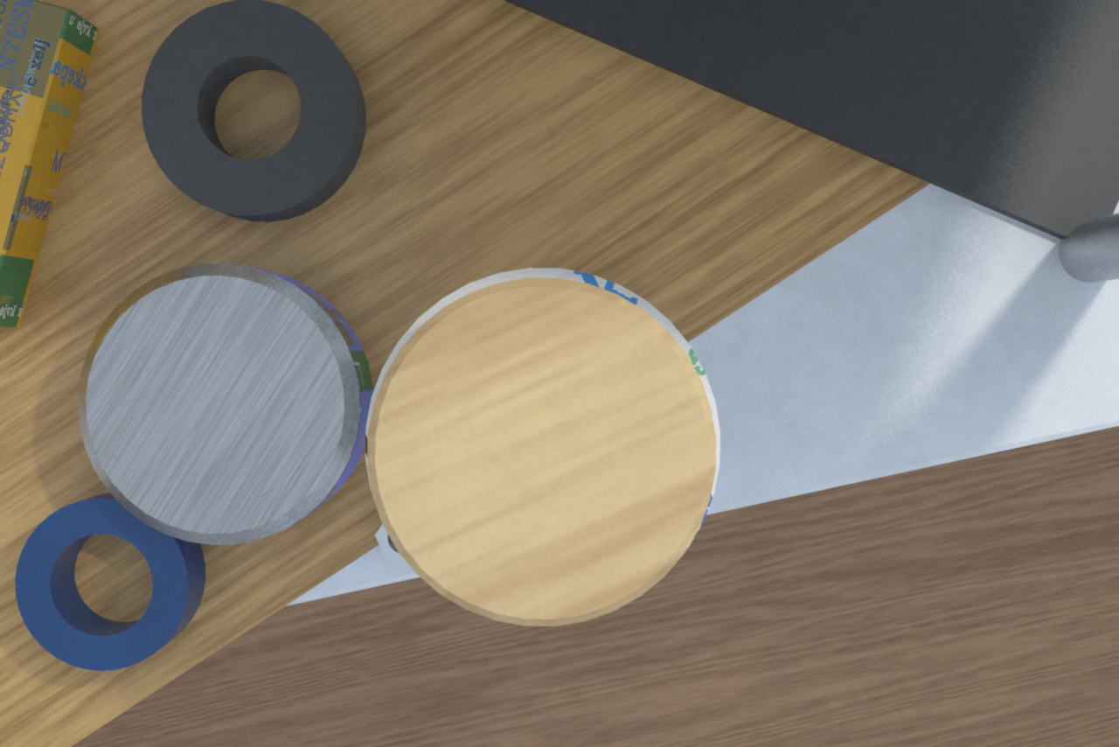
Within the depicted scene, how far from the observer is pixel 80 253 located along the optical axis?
0.393 meters

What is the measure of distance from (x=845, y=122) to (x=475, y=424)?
190mm

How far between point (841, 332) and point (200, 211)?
0.212 m

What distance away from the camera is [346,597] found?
3.403ft

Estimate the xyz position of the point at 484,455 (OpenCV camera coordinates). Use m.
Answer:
(-0.016, 0.018, 0.262)

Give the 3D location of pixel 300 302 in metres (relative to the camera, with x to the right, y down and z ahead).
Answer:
(-0.077, -0.021, 0.360)

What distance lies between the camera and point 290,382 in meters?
0.359

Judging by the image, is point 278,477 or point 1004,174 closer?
point 278,477

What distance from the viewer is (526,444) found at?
262 mm

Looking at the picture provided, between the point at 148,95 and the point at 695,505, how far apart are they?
223 mm

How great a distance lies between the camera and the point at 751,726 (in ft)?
3.412

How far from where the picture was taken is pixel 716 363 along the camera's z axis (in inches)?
15.52

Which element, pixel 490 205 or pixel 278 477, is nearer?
pixel 278 477

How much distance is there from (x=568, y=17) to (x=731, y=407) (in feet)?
0.445

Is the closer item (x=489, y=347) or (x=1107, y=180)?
(x=489, y=347)

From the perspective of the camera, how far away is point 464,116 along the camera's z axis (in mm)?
392

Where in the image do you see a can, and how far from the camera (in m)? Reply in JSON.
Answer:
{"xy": [224, 402], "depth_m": 0.359}

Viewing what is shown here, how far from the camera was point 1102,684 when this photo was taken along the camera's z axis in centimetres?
103.9
